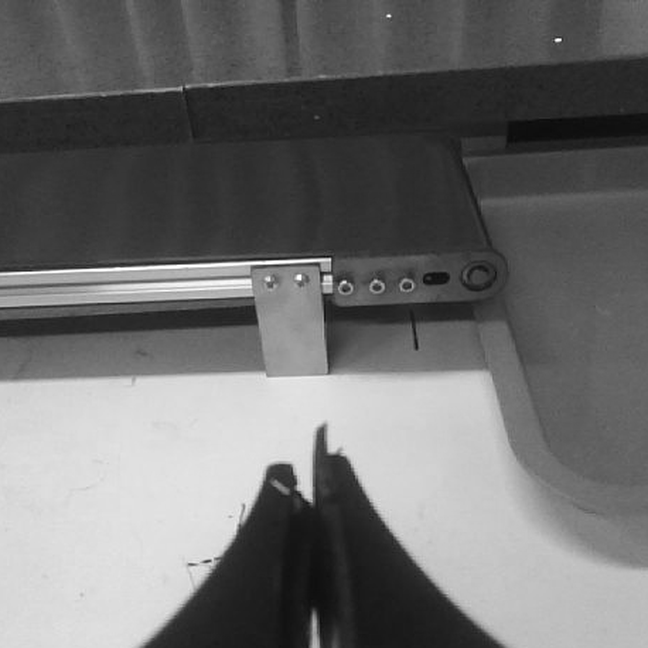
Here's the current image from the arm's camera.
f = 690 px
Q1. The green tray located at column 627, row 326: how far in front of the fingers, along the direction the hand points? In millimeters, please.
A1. 257

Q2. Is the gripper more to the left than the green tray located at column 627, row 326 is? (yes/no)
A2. yes

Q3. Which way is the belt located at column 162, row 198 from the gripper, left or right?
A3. left

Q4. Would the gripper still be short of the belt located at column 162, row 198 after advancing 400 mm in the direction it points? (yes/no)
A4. no

